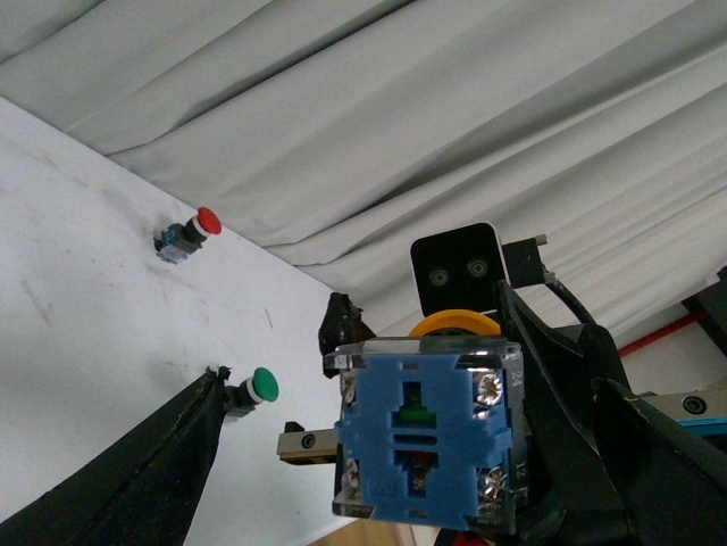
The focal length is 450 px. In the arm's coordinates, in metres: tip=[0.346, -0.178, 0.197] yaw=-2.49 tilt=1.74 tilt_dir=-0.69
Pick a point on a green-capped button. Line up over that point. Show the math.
Green-capped button: at (264, 383)
Going straight down, the gripper lands at: (363, 399)
Gap right in the image ≈ 0.078 m (measured in the arm's xy plane; from this camera angle, the point appears left of the landing spot)
Gap up in the image ≈ 0.330 m
Image right, in the arm's axes = (cos(yaw), sin(yaw)) = (cos(-2.49), sin(-2.49)) = (-0.795, -0.606)
Image up, in the arm's axes = (-sin(yaw), cos(yaw)) = (0.606, -0.795)
Move = gap right * image right + gap up * image up = 0.078 * (-0.795, -0.606) + 0.330 * (0.606, -0.795) = (0.138, -0.310) m
Goal = tip + move = (0.346, -0.178) + (0.138, -0.310) = (0.484, -0.488) m
Distance to move = sqrt(0.138^2 + (-0.310)^2) = 0.339 m
Lined up before moving (within 0.02 m)? 0.339 >= 0.02, so no
